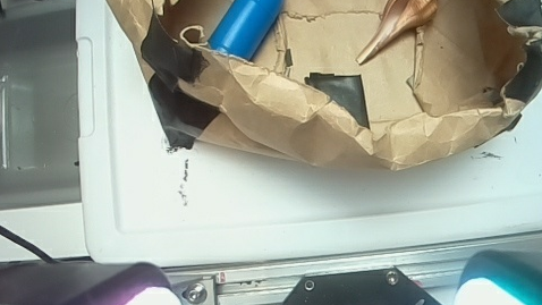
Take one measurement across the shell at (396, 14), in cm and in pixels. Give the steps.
True size ≈ 2.8 cm
Edge pixels: (388, 1), (407, 31)
Size in pixels = √((407 - 388)² + (31 - 1)²) = 36 px
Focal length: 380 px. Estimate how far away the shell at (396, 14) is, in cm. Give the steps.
Depth = focal length · true size / size in pixels = 380 · 2.8 / 36 = 29.6 cm
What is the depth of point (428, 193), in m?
0.287
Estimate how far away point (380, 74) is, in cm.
29.8
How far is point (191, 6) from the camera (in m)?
0.309
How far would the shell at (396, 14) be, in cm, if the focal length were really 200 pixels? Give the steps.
Depth = focal length · true size / size in pixels = 200 · 2.8 / 36 = 15.6 cm
